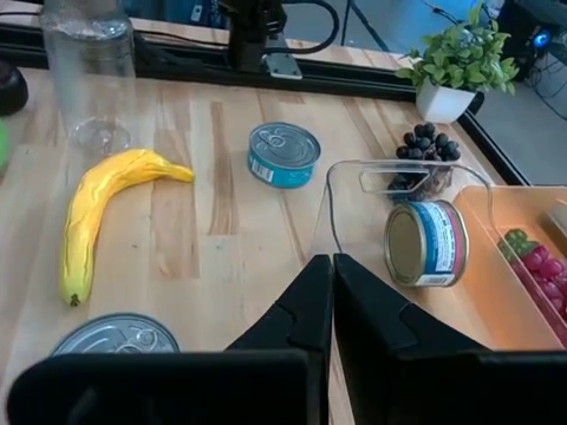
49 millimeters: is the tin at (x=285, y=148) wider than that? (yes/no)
Yes.
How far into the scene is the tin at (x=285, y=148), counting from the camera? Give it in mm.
About 450 millimeters.
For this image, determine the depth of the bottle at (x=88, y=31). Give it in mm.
About 322 millimeters.
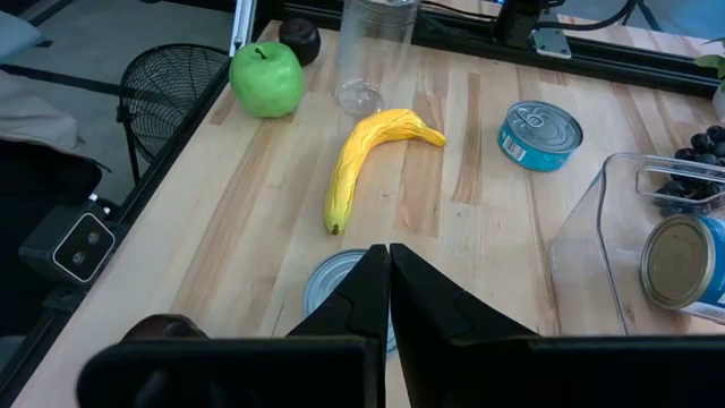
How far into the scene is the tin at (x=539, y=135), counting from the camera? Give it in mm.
About 402 millimeters.
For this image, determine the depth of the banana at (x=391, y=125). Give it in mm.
About 395 millimeters.
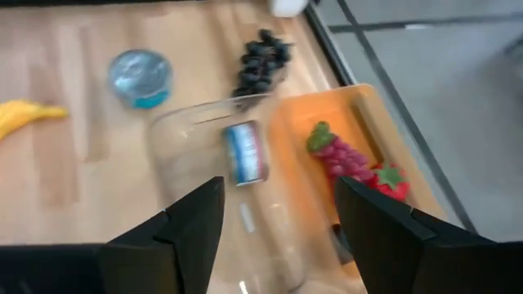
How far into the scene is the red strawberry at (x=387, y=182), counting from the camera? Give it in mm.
About 382 millimeters.
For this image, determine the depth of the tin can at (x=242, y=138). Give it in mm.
About 323 millimeters.
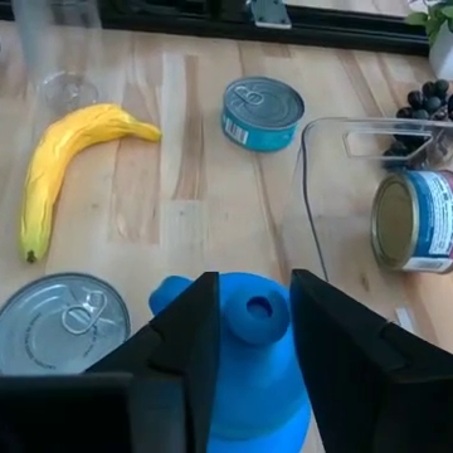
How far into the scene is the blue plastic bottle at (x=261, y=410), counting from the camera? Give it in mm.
About 107 millimeters.
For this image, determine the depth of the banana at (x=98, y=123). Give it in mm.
About 380 millimeters.
